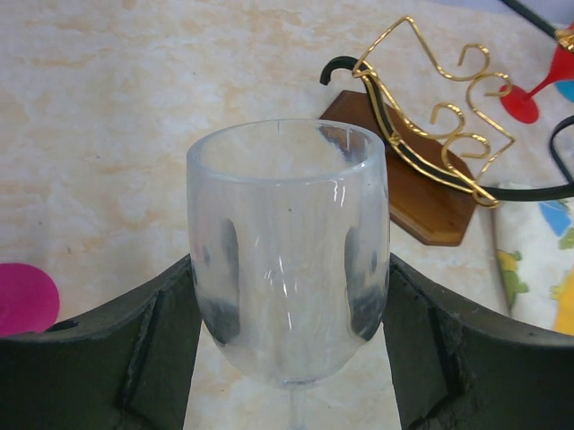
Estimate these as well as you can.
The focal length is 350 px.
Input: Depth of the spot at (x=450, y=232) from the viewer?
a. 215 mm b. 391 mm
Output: b
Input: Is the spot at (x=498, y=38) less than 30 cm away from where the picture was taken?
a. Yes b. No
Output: b
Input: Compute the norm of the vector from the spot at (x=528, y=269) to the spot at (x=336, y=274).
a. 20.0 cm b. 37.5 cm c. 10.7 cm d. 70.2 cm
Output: b
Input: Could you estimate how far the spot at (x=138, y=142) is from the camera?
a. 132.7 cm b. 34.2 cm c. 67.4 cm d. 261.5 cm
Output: b
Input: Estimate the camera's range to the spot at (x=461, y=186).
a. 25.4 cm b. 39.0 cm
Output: b
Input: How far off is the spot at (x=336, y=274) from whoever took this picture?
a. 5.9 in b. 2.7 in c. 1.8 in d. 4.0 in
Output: d
